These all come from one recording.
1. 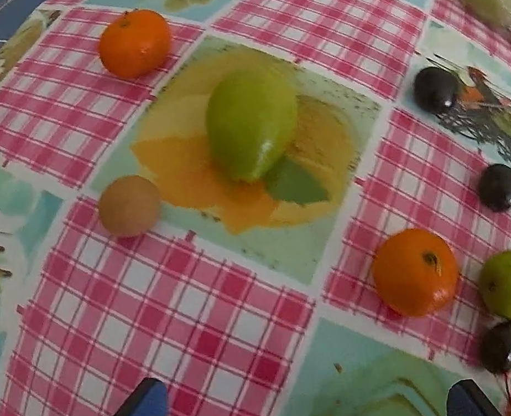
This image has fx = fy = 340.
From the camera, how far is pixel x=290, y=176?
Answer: 16.1 centimetres
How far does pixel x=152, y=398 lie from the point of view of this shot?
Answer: 8.7 centimetres
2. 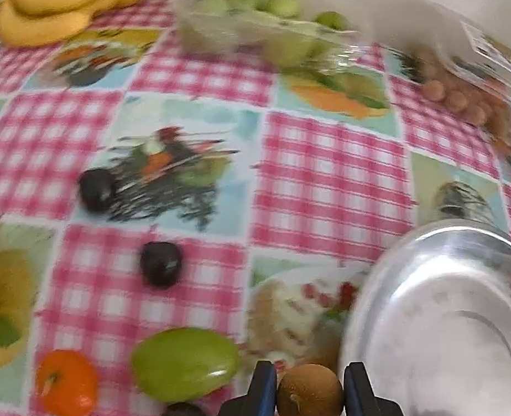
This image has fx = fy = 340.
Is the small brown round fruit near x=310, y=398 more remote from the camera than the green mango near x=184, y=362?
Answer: no
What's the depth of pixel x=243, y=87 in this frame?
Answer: 28.7 centimetres
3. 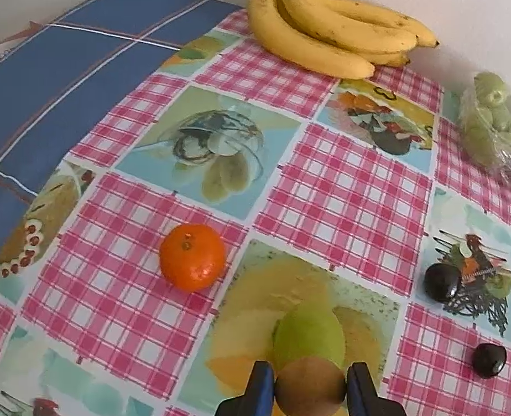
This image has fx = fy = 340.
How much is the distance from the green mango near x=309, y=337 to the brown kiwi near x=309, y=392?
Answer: 6.3 centimetres
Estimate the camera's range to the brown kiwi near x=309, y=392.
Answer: 10.2 centimetres
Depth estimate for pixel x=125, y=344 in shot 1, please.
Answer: 12.8 centimetres
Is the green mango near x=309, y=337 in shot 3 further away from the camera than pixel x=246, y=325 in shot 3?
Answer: no
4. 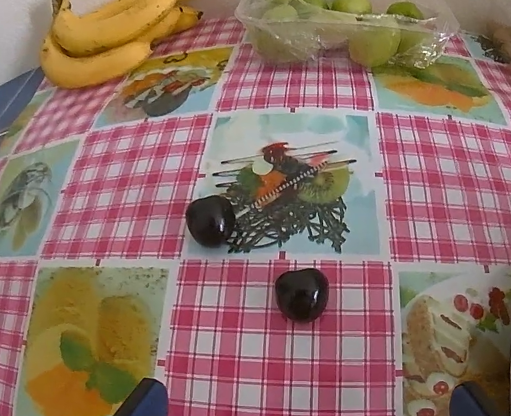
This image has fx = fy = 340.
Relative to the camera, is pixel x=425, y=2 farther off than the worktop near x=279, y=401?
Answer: yes
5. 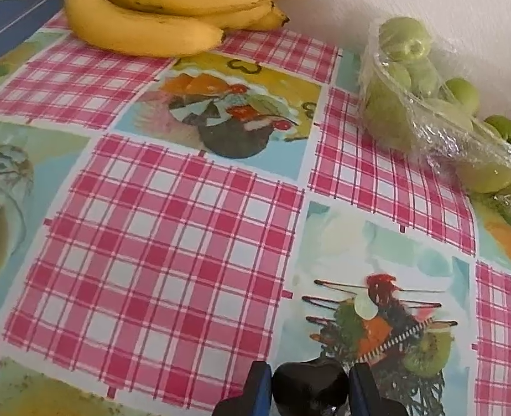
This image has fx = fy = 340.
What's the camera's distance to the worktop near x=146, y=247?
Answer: 15.6 centimetres
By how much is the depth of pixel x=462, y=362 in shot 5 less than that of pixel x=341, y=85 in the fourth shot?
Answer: 11.6 centimetres
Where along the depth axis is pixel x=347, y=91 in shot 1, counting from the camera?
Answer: 18.4 centimetres
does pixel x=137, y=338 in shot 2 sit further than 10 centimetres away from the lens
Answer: yes
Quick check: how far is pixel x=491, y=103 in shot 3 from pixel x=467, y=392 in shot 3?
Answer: 31.3 centimetres
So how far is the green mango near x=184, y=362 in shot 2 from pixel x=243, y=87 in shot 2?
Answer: 22.8 centimetres
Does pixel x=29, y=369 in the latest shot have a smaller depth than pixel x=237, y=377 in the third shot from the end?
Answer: yes
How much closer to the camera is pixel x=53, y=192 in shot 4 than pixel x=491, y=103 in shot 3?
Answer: 5.0 centimetres
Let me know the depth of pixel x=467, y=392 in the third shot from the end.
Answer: 18.0 centimetres
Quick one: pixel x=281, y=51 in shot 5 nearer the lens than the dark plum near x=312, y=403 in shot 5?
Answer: no
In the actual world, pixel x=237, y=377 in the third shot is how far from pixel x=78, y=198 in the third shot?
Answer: 17.5 centimetres
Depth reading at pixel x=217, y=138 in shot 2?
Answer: 25.6 centimetres
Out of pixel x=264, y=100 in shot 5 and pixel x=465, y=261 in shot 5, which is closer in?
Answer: pixel x=465, y=261 in shot 5
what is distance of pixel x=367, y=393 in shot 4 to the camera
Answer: 14.3 centimetres
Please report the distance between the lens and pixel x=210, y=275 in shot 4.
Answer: 19.3 centimetres
